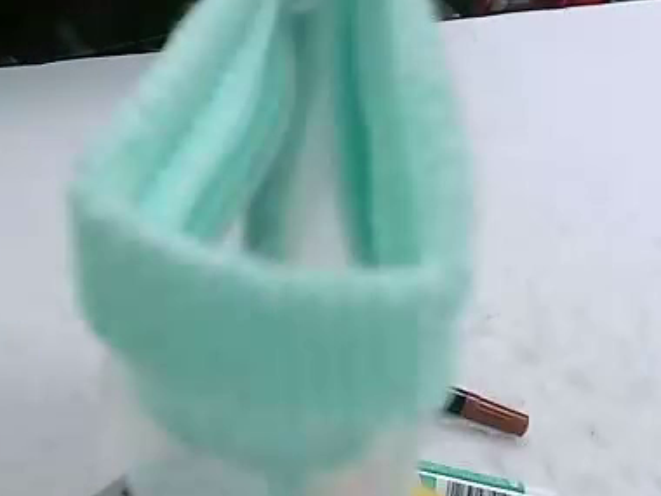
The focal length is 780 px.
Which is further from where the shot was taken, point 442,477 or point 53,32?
point 53,32

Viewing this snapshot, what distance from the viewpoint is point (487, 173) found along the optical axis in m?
0.428

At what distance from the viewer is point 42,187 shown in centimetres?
37.6

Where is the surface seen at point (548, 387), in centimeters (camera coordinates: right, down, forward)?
(8.9, 5.7, 32.7)

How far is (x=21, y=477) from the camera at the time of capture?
26.6 cm

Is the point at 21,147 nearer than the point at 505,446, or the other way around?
the point at 505,446

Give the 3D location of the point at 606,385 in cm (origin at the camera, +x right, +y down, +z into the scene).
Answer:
(11.4, 5.7, 33.2)

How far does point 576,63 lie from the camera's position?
0.524 meters

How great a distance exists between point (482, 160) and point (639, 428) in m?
0.172

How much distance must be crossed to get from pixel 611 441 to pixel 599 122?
0.226 metres

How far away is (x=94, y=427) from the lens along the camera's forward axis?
284mm

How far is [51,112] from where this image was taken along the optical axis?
41.9 centimetres

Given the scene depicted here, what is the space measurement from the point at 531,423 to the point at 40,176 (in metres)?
0.254

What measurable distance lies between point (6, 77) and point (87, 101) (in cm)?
5.0

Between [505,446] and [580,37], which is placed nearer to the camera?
[505,446]

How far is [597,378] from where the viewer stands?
0.334 metres

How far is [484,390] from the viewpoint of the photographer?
1.055 feet

